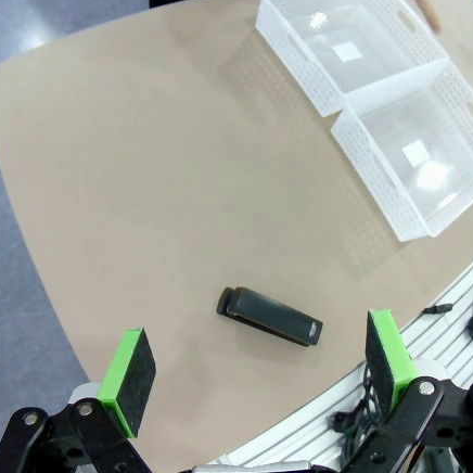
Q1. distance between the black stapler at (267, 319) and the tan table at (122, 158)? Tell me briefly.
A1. 261 mm or so.

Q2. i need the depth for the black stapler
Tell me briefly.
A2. Maybe 410 mm.

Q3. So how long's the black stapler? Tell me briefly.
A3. Around 124 mm, longest side.

